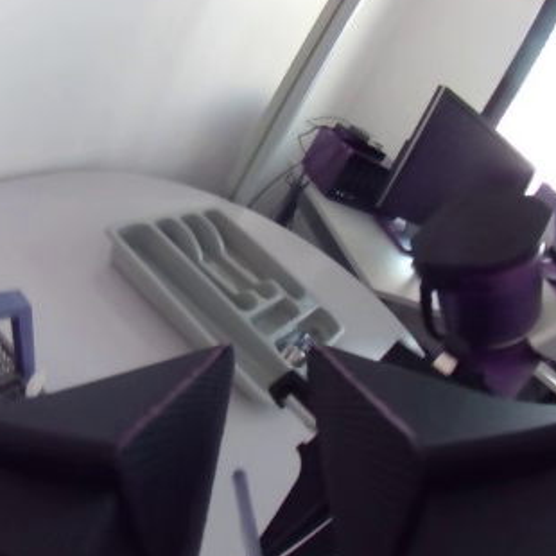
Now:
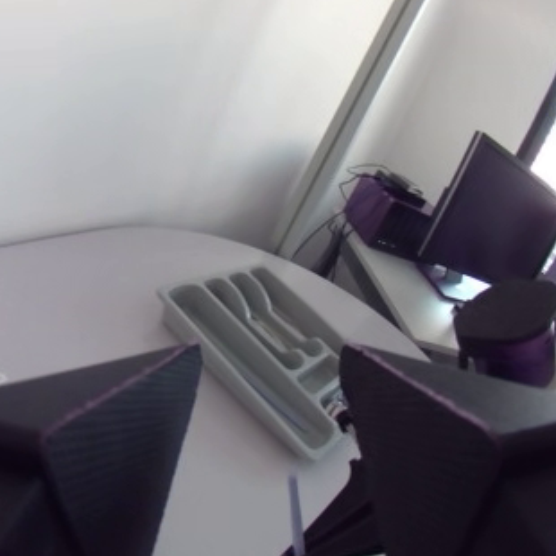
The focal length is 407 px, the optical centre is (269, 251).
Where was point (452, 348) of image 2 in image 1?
[413, 299]
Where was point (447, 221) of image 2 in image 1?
[407, 174]
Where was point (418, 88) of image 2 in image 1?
[382, 46]
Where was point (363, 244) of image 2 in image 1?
[321, 195]
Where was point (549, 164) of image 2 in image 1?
[517, 127]
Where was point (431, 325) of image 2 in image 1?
[391, 277]
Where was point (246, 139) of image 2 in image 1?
[203, 83]
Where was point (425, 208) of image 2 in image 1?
[385, 162]
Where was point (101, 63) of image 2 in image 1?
[56, 0]
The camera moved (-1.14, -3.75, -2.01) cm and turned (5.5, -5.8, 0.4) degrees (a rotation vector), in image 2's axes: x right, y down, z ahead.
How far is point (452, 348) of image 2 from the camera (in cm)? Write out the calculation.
In image 1: (413, 299)
Lens distortion: too large to triangulate
Depth ≈ 102.9 cm
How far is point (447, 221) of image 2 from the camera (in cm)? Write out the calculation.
In image 1: (407, 174)
Lens distortion: too large to triangulate
Depth ≈ 120.2 cm
